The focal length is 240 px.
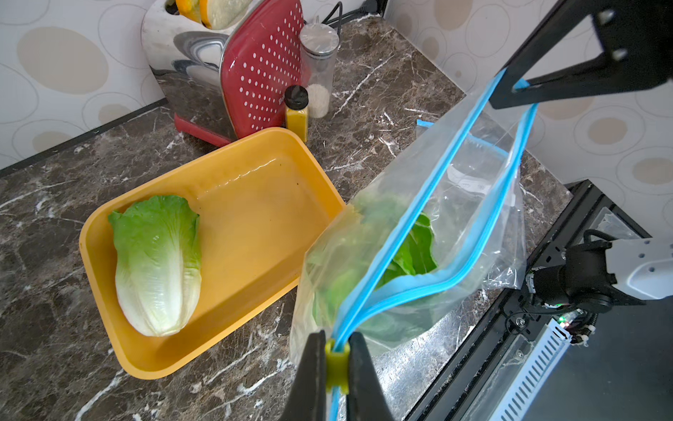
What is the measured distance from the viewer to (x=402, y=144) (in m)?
0.550

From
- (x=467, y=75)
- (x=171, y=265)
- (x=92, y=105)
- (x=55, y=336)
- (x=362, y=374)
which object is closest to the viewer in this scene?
(x=362, y=374)

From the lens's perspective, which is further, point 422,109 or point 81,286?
point 422,109

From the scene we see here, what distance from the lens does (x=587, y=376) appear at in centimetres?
42.3

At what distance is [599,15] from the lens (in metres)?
0.127

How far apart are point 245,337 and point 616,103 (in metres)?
0.818

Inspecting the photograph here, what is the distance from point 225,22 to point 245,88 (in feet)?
0.293

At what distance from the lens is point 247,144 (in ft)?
1.383

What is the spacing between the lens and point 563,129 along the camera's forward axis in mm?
573

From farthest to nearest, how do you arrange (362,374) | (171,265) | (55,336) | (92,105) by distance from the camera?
(92,105) > (55,336) > (171,265) > (362,374)

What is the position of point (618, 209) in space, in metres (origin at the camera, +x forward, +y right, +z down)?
(0.566, 0.658, -0.002)

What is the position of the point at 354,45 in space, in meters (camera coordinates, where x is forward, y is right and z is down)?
(0.646, 0.049, -0.419)

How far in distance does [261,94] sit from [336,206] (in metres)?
0.219

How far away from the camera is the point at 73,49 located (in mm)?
390

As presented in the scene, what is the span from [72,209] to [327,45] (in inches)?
20.14

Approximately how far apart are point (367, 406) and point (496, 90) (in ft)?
0.651

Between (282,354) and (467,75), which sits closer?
(282,354)

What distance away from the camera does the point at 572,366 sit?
42.5 centimetres

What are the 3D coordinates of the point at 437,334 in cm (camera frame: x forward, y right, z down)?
(41.8, 17.5, 20.0)

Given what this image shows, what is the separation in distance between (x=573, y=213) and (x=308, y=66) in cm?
64.5

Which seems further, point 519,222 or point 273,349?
point 519,222

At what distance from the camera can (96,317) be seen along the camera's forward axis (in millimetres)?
360

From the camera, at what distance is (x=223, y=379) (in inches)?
13.96
